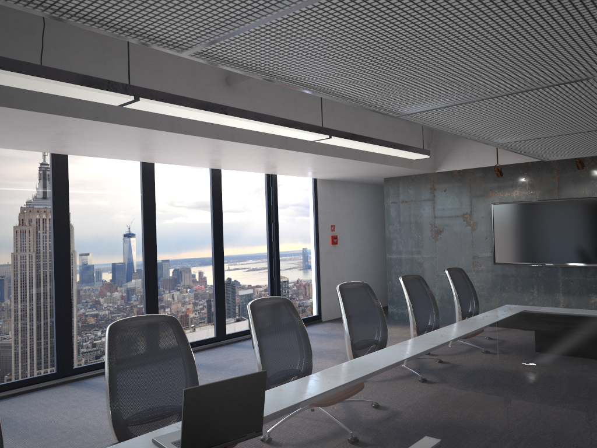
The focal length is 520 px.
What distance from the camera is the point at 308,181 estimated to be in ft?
30.0

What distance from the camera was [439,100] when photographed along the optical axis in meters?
2.96

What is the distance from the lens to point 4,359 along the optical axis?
17.6 feet

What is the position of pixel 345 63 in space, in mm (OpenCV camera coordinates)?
(205, -701, 2256)

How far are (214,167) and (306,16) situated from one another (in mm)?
5513

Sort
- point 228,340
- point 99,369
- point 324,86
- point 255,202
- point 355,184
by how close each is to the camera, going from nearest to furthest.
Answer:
point 324,86 < point 99,369 < point 228,340 < point 255,202 < point 355,184

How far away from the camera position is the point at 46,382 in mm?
5631

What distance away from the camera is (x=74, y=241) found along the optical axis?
5982mm

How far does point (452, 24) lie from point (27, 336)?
17.8ft

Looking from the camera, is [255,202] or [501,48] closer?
[501,48]

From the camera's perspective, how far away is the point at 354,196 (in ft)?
33.3

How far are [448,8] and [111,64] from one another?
10.9 ft

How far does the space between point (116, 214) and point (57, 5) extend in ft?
16.5

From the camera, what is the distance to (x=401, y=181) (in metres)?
9.13

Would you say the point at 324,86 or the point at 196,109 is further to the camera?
the point at 196,109

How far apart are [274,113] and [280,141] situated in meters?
0.32

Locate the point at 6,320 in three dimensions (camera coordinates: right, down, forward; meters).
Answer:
(-3.05, 1.01, 5.41)

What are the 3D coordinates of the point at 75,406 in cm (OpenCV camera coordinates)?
(-214, 175, 496)

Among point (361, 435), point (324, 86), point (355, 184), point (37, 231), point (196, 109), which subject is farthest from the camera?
point (355, 184)

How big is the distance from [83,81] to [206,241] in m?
4.59

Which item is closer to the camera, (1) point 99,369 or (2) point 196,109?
(2) point 196,109

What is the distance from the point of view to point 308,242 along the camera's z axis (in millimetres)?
9070

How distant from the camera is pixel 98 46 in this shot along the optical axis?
4.20m
